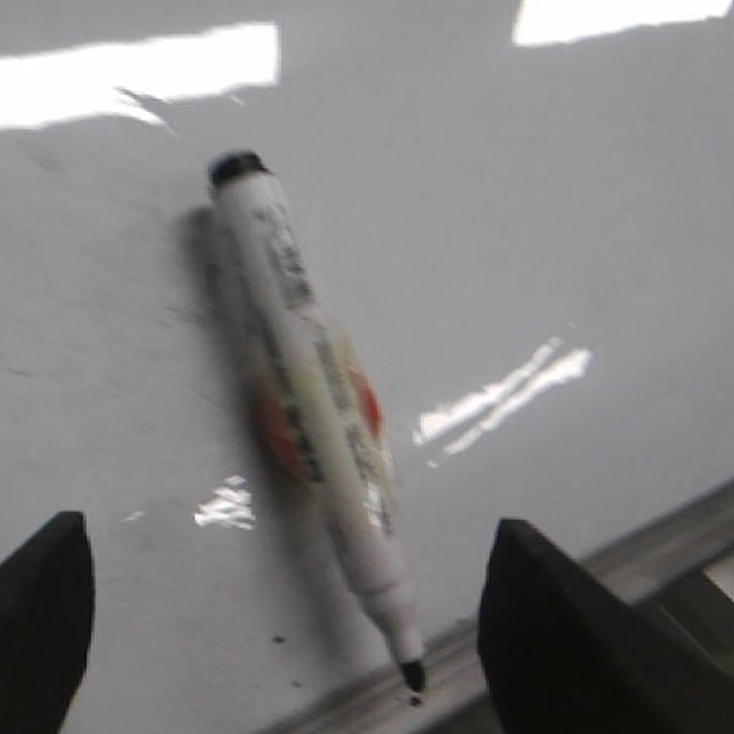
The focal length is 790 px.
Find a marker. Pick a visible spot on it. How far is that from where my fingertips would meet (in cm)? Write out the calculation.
Where the fingertips would meet: at (289, 571), depth ≈ 11.6 cm
Marker: at (320, 395), depth ≈ 17.1 cm
Forward = object depth - fingertip depth = 17.1 - 11.6 = 5.5 cm
Right of the fingertips ≈ 0.7 cm
Down from the fingertips ≈ -2.2 cm
Straight-line distance = √(forward² + right² + down²) = √(5.5² + 0.7² + (-2.2)²) = 6.0 cm
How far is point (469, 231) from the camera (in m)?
0.229
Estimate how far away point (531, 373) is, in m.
0.231
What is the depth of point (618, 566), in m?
0.231
